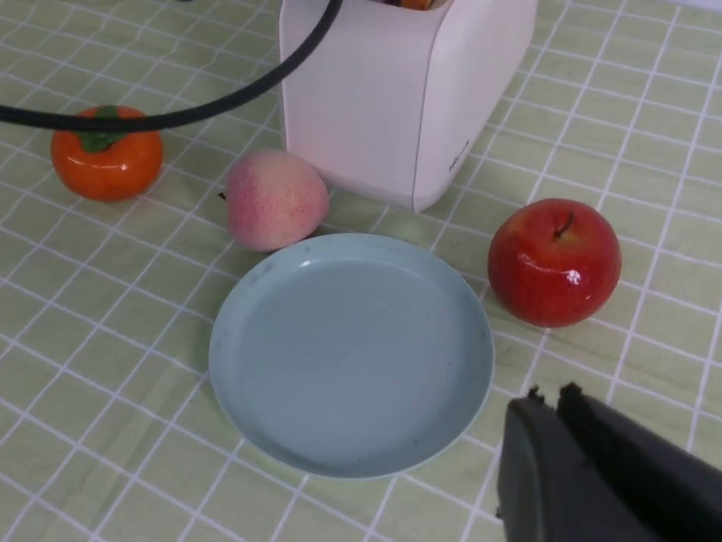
100 mm wide hole, the plate located at x=351, y=354 pass or not -> No.
depth of the plate located at x=351, y=354 -> 465 mm.
